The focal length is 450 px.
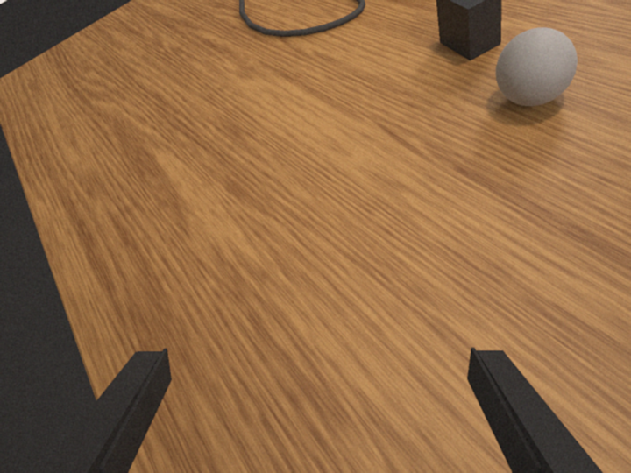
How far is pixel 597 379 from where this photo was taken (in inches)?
6.96

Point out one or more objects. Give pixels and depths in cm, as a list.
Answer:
- block [470,25]: 30.3 cm
- ball [536,67]: 24.6 cm

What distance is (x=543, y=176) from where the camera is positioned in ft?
0.797

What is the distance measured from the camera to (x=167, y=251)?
0.292 meters

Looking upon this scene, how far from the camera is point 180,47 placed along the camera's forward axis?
479 millimetres

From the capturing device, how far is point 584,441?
0.166 meters

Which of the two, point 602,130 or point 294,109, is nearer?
point 602,130

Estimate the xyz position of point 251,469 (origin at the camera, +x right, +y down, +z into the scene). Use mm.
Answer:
(-27, 99, 194)

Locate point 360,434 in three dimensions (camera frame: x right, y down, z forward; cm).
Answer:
(1.9, 8.3, 19.0)

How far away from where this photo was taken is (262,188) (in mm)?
303

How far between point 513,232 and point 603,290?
0.047m

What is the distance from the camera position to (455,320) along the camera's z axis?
208 mm

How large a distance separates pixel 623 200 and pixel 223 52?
36.4cm

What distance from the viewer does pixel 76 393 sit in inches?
42.02

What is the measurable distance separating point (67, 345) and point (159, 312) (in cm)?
108.3

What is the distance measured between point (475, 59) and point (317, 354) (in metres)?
0.238

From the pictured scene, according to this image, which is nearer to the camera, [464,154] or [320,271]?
[320,271]

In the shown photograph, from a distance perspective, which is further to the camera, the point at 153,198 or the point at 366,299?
the point at 153,198
